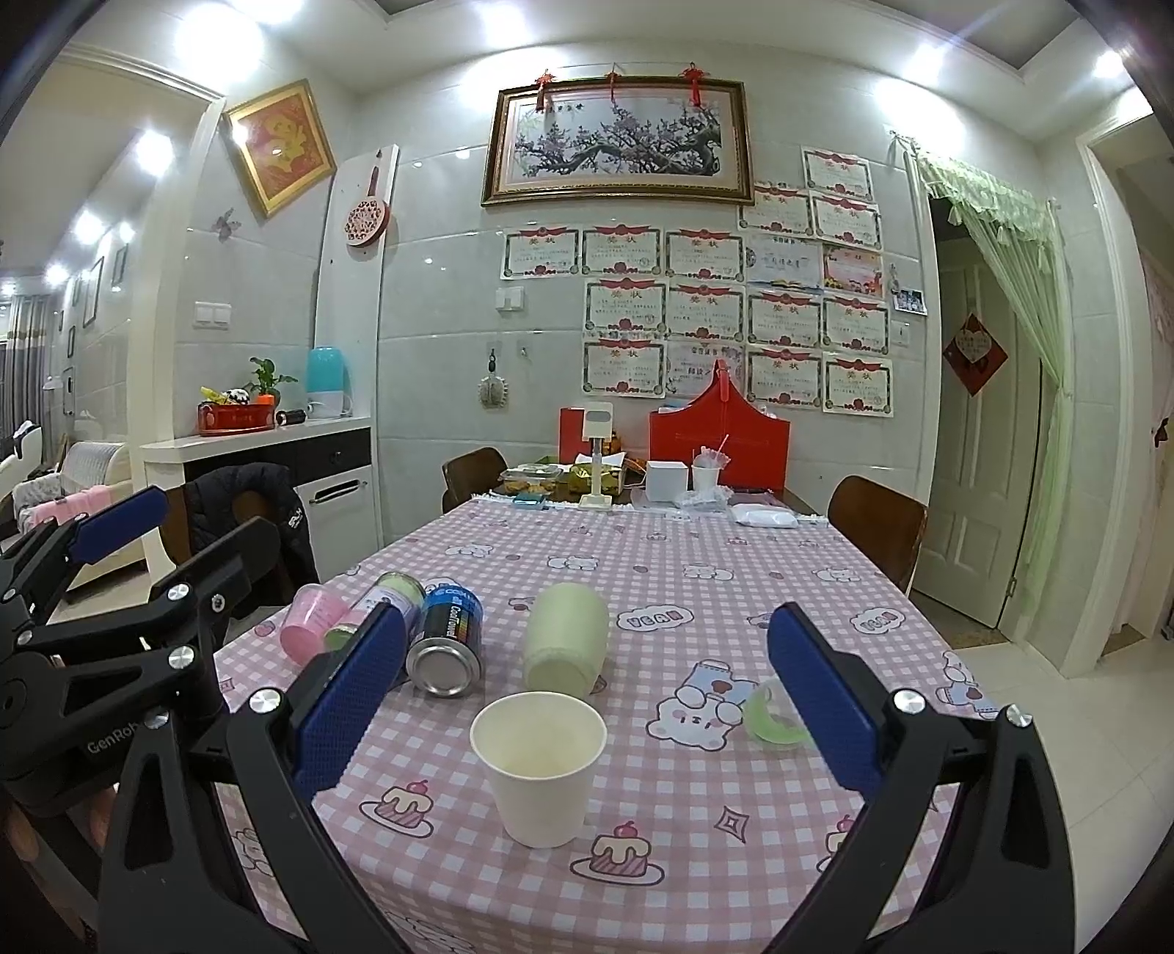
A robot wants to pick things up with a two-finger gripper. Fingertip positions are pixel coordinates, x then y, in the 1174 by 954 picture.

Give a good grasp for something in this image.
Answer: [[462, 762], [617, 760]]

